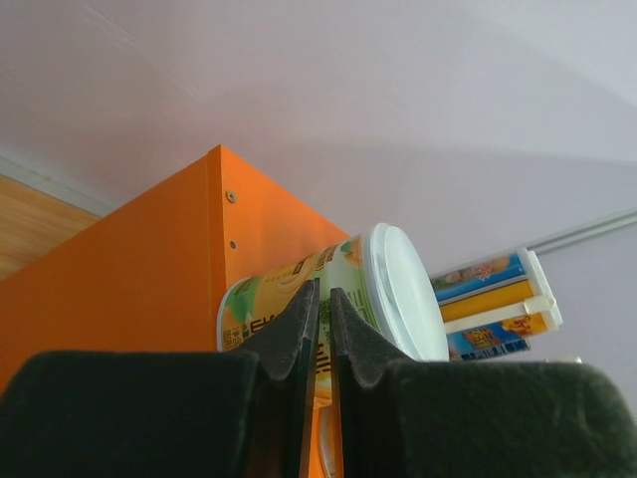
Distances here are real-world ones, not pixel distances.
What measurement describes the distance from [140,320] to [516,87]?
511mm

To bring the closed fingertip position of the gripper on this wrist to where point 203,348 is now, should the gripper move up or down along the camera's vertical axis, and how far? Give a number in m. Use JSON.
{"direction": "down", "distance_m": 0.034}

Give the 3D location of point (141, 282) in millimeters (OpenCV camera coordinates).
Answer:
(-112, 24, 237)

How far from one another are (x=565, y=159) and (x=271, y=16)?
541 millimetres

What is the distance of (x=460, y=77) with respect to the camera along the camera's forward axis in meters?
0.471

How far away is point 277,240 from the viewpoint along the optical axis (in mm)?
263

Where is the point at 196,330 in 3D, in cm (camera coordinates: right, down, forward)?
(-6.5, 4.5, 19.8)

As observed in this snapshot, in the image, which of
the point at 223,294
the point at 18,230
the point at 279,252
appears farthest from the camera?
the point at 18,230

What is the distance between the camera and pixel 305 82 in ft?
1.454

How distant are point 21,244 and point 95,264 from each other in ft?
0.861

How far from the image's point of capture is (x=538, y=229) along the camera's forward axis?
86.0 cm

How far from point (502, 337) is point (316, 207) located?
0.417 m

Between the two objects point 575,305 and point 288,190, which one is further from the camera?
point 575,305

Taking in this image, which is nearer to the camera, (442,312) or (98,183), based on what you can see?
(442,312)

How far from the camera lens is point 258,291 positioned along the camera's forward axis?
0.184m

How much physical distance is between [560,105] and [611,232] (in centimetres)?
45.7

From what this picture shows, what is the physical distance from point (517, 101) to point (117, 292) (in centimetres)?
52.7

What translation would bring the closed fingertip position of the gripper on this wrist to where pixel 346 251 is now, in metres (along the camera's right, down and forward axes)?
(0.010, -0.015, 0.016)

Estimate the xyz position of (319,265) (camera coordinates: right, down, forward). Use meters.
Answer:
(-0.002, 0.010, 0.169)

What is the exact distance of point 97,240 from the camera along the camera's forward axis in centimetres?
28.4

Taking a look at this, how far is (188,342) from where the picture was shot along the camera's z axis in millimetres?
198

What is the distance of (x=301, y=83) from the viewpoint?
0.443 metres

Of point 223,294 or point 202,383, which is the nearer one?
point 202,383

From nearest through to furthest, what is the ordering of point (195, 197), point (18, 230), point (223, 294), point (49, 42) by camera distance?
point (223, 294) → point (195, 197) → point (49, 42) → point (18, 230)

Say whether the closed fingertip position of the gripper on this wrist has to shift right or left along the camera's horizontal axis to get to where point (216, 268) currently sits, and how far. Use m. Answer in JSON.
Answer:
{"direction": "left", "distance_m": 0.057}

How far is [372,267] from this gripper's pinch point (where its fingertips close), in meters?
0.021

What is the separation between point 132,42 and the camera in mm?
372
